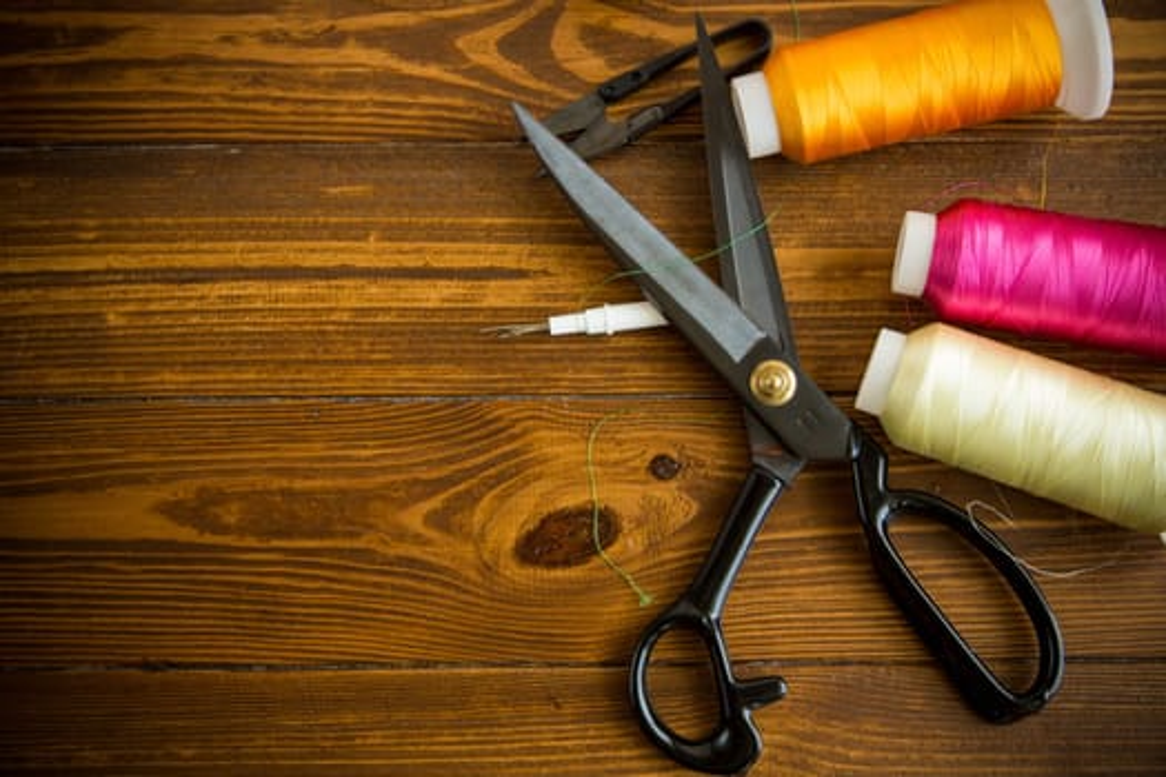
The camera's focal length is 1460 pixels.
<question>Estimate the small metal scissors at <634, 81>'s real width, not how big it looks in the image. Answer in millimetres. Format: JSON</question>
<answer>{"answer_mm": 21}</answer>
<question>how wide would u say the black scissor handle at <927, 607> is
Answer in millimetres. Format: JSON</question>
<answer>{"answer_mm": 39}</answer>
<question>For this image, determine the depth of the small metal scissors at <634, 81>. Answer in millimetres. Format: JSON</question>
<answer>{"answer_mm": 514}</answer>
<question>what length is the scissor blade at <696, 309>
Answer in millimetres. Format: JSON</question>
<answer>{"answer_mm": 155}</answer>
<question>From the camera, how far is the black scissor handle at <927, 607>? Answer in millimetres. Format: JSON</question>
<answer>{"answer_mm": 476}</answer>
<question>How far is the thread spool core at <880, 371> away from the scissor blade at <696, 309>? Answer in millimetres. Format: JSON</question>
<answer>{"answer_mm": 64}</answer>
